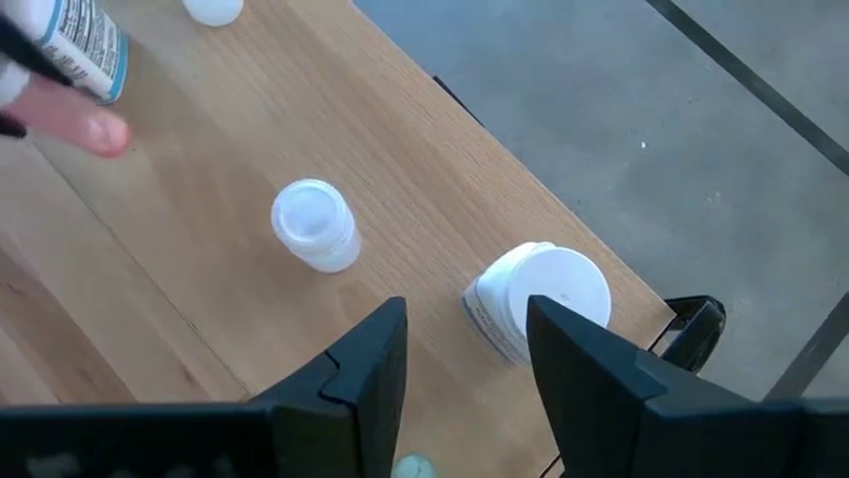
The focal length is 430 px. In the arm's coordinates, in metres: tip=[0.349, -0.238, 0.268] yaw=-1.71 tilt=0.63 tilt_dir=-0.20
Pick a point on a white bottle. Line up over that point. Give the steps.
White bottle: at (69, 25)
Where the gripper would land: (441, 337)
Offset right in the picture ~ -0.185 m
Offset up in the picture ~ 0.145 m
Picture right, in the arm's axes = (cos(yaw), sin(yaw)) = (cos(-1.71), sin(-1.71)) = (-0.139, -0.990)
Picture up, in the arm's axes = (-sin(yaw), cos(yaw)) = (0.990, -0.139)
Move = offset right * picture right + offset up * picture up = -0.185 * (-0.139, -0.990) + 0.145 * (0.990, -0.139) = (0.169, 0.163) m
Target = tip + move = (0.349, -0.238) + (0.169, 0.163) = (0.518, -0.075) m
Distance to move = sqrt(0.169**2 + 0.163**2) = 0.235 m
Already lined up (within 0.02 m)? 0.235 >= 0.02, so no
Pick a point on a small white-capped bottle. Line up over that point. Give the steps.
Small white-capped bottle: at (313, 223)
Where the gripper would land: (441, 337)
Offset right in the picture ~ -0.058 m
Offset up in the picture ~ 0.043 m
Picture right, in the arm's axes = (cos(yaw), sin(yaw)) = (cos(-1.71), sin(-1.71)) = (-0.139, -0.990)
Picture up, in the arm's axes = (-sin(yaw), cos(yaw)) = (0.990, -0.139)
Move = offset right * picture right + offset up * picture up = -0.058 * (-0.139, -0.990) + 0.043 * (0.990, -0.139) = (0.051, 0.051) m
Target = tip + move = (0.349, -0.238) + (0.051, 0.051) = (0.400, -0.187) m
Distance to move = sqrt(0.051**2 + 0.051**2) = 0.072 m
Already lined up (within 0.02 m)? 0.072 >= 0.02, so no
